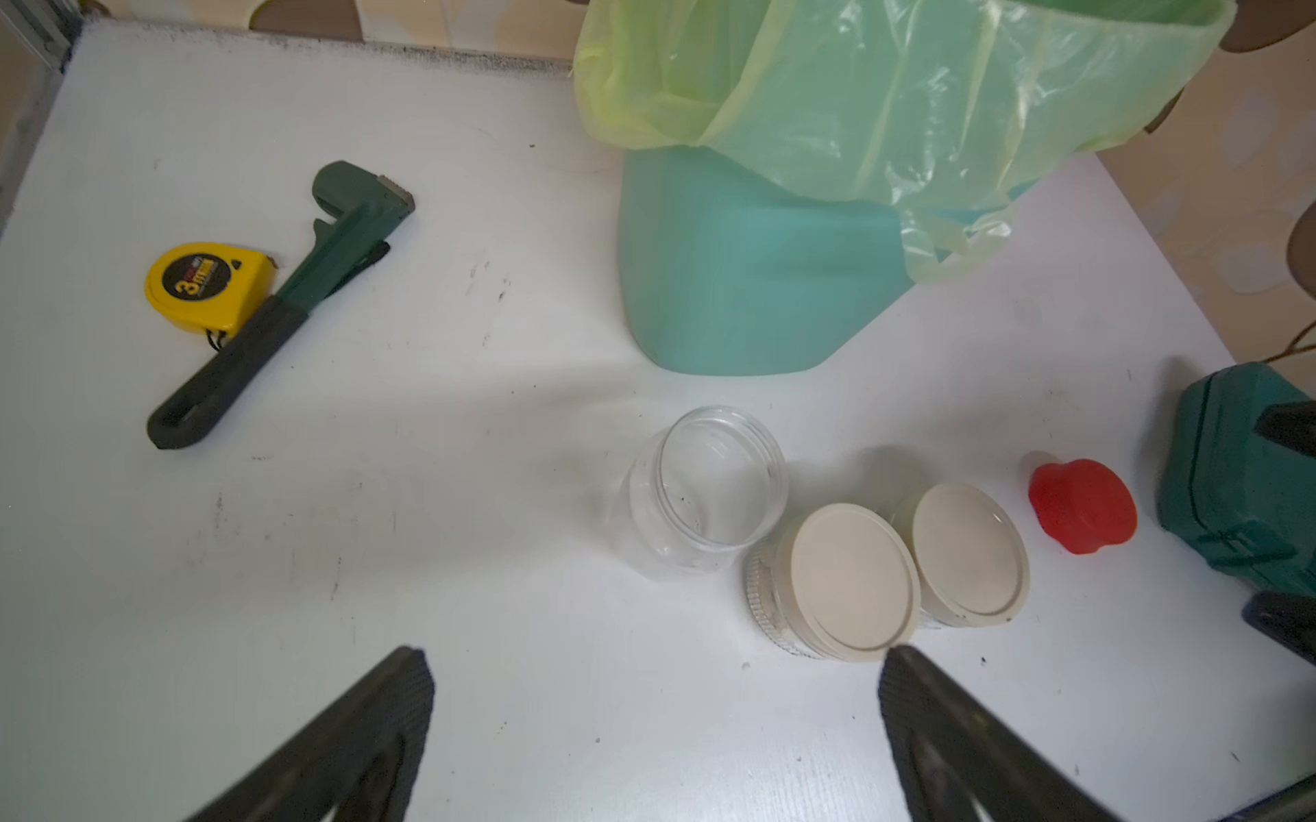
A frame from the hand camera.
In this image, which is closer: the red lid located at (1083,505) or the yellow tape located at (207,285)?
yellow tape

